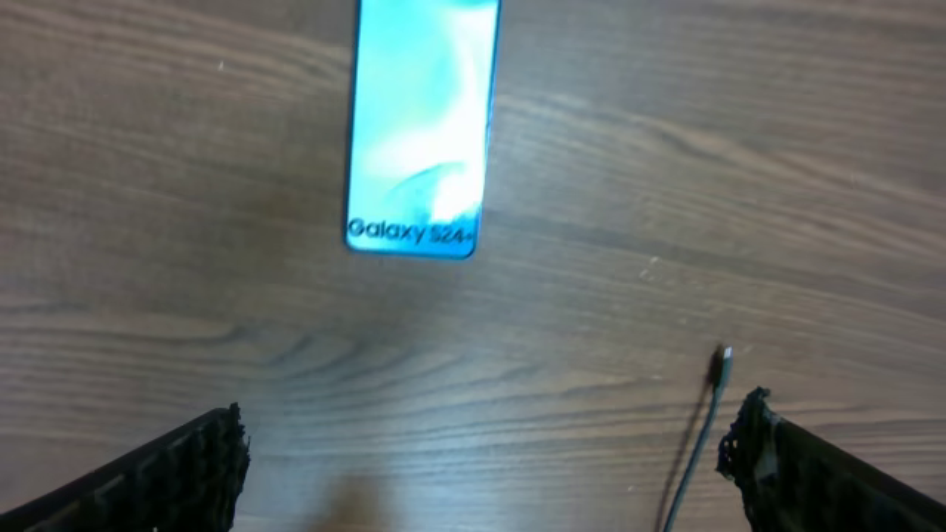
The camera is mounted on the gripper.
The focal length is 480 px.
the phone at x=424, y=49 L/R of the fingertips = left
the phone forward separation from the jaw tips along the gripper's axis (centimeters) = 21
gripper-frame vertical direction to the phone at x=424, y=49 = up
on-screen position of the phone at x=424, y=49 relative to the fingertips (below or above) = above
